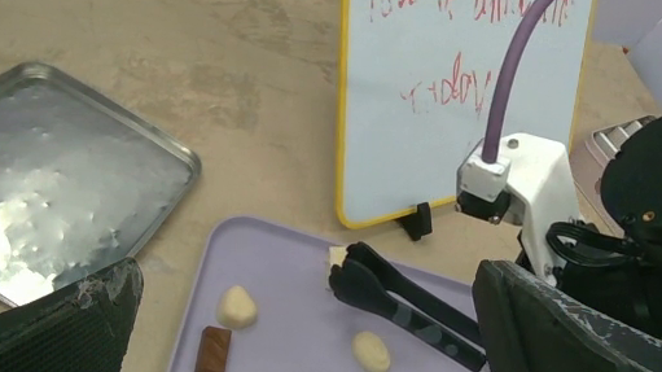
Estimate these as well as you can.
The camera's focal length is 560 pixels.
Q: If the hand sits mid-frame, which side of it, right or left, has less room to spare because of the brown bar?
A: left
Q: Would the brown bar be in the half of this photo touching the neighbouring image if the neighbour went on the right?
A: no
